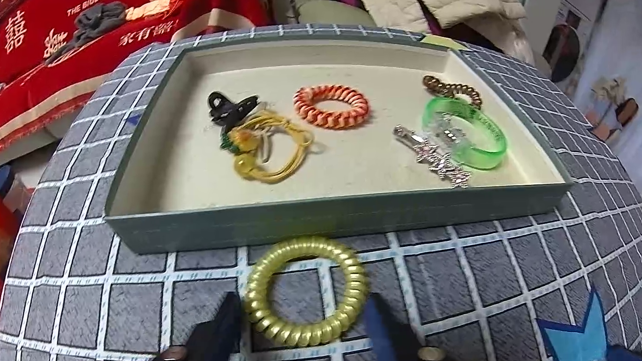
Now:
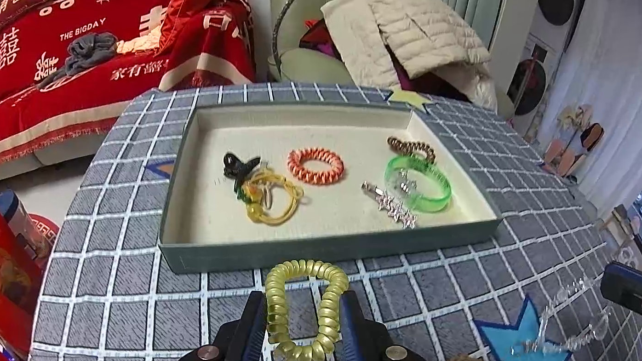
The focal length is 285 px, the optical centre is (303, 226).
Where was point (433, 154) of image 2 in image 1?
[479, 99]
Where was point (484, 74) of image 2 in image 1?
[520, 32]
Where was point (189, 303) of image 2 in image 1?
[149, 289]
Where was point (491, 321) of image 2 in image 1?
[556, 320]
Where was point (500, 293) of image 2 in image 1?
[566, 281]
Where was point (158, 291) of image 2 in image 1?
[116, 271]
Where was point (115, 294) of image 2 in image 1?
[71, 275]
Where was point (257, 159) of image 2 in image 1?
[254, 99]
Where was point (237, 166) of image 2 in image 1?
[227, 109]
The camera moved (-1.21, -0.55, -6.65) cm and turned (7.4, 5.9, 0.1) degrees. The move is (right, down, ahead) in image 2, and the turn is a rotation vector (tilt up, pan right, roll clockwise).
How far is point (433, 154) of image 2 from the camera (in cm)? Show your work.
Match in image 1: (479, 99)
Lens distortion: too large to triangulate
Estimated depth ≈ 30.6 cm
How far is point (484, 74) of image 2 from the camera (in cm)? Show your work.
Match in image 1: (520, 32)
Lens distortion: too large to triangulate
Estimated depth ≈ 73.6 cm
